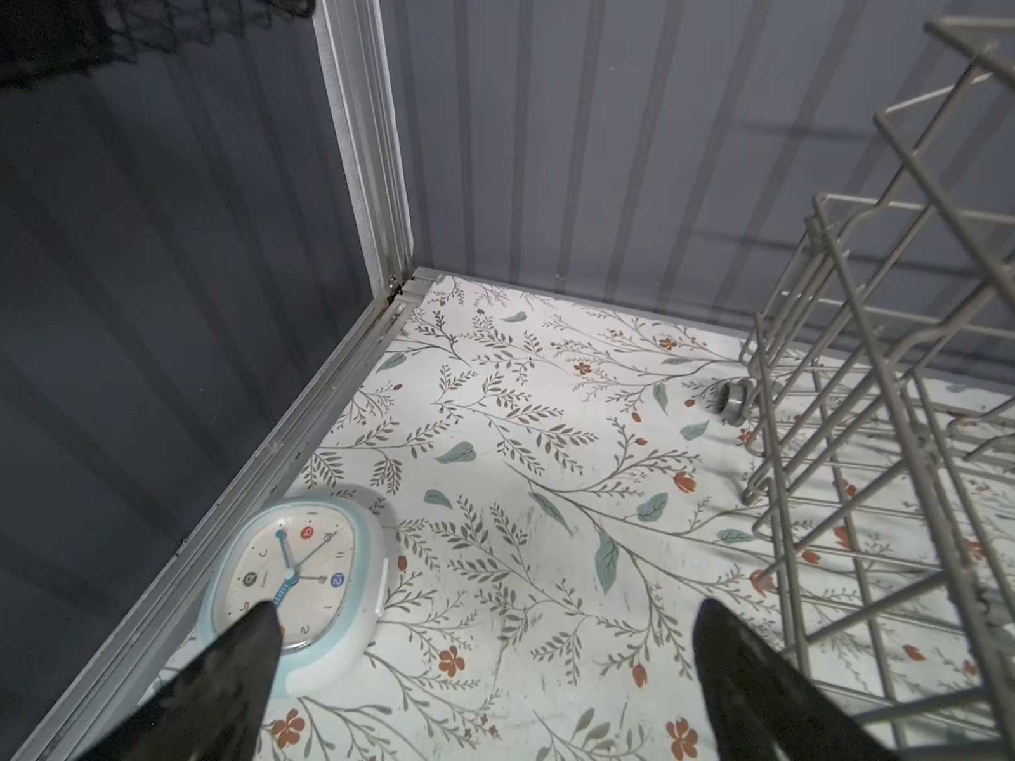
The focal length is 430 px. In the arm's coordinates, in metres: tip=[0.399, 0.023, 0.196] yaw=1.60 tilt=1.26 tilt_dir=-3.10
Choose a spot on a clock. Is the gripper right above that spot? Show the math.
Clock: at (305, 556)
Spot straight below the gripper: (489, 752)
Error right in the image ≈ -0.110 m
Error up in the image ≈ 0.084 m
Image right, in the arm's axes = (cos(yaw), sin(yaw)) = (cos(1.60), sin(1.60)) = (-0.029, 1.000)
Image up, in the arm's axes = (-sin(yaw), cos(yaw)) = (-1.000, -0.029)
Move = error right × image right + error up × image up = -0.110 × (-0.029, 1.000) + 0.084 × (-1.000, -0.029) = (-0.081, -0.112) m
New position = tip + move = (0.399, 0.023) + (-0.081, -0.112) = (0.318, -0.089) m
Distance to move = √((-0.081)² + (-0.112)²) = 0.138 m
Lined up (within 0.02 m)? 0.138 ≥ 0.02, so no
